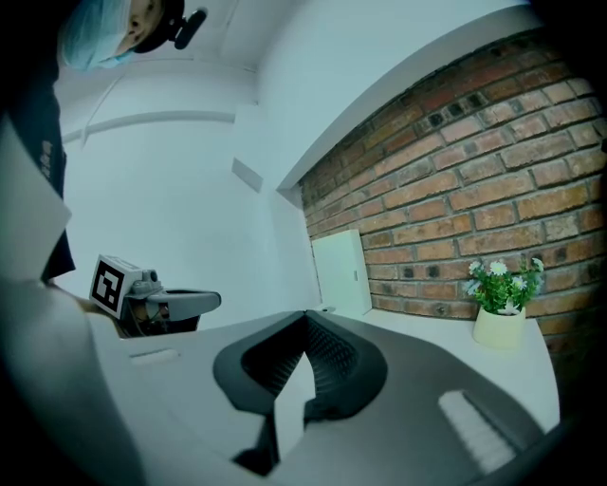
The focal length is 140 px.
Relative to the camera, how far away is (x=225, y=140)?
0.817 metres

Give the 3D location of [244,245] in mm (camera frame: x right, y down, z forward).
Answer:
(-354, 26, 785)

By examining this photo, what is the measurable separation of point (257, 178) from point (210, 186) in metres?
0.299

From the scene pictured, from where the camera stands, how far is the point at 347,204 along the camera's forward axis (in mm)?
567

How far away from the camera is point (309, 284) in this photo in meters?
0.792

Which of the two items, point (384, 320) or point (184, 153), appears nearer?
point (384, 320)

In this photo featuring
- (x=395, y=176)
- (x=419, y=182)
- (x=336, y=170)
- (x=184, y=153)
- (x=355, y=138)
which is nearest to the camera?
(x=419, y=182)

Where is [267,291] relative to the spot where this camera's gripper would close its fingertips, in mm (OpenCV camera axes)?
(-212, 242, 681)

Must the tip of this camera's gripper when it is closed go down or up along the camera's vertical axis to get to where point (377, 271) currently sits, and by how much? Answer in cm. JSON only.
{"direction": "down", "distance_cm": 6.0}

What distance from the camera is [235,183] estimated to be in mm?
814

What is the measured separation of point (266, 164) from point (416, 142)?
75.3 cm

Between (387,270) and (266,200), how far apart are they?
0.691m

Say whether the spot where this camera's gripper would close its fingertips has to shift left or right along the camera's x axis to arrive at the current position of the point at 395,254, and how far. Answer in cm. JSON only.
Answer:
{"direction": "right", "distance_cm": 30.1}

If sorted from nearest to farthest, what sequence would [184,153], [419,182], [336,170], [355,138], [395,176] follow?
[419,182] → [395,176] → [355,138] → [336,170] → [184,153]

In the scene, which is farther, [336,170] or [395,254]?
[336,170]

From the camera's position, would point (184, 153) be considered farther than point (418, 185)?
Yes

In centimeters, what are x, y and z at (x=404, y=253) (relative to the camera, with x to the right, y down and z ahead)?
(30.8, 4.1, 39.6)

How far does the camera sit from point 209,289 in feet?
2.178

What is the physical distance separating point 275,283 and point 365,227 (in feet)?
1.839

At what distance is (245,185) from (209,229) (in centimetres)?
35.1

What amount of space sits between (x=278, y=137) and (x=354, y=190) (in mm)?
527

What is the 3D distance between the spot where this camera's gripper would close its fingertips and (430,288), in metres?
0.442

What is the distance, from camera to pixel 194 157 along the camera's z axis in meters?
0.715

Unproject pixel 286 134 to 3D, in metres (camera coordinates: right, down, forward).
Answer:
(-0.092, -0.518, 0.601)

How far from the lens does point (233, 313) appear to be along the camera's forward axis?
69.3 centimetres

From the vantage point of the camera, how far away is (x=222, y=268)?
28.08 inches

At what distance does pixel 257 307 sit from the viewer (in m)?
0.750
